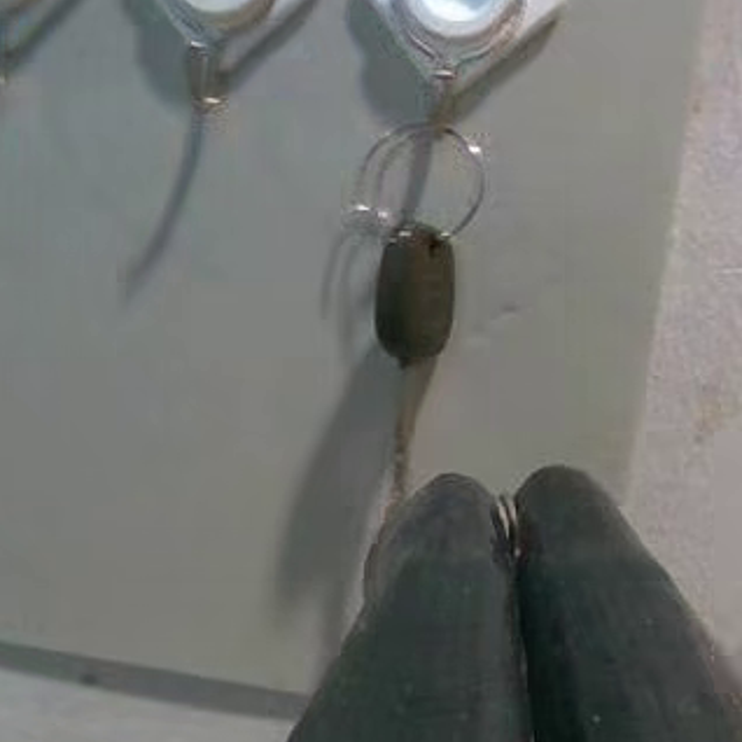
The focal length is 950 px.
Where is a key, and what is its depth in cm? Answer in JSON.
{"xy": [418, 264], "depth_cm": 22.9}
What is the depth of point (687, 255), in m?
0.23
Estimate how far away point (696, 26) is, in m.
0.22
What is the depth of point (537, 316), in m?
0.23
